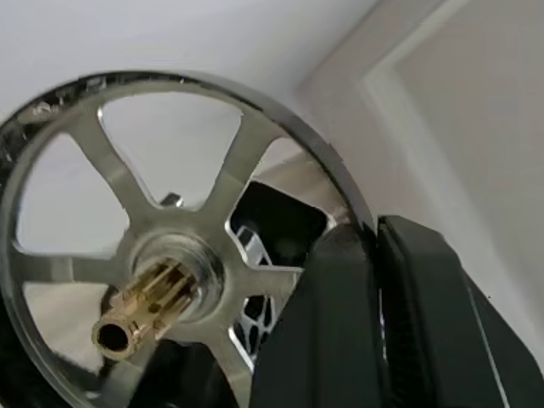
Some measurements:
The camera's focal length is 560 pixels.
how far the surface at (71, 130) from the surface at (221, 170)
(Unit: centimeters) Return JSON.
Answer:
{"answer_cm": 3.0}
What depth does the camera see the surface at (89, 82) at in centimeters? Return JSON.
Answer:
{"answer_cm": 10.6}
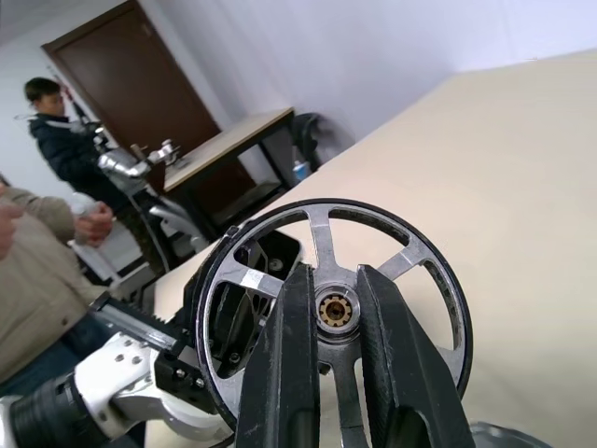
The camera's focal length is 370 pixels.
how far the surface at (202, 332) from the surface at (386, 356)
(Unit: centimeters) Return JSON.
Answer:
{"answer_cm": 5.3}
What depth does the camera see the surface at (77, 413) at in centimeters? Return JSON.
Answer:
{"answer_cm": 22.0}
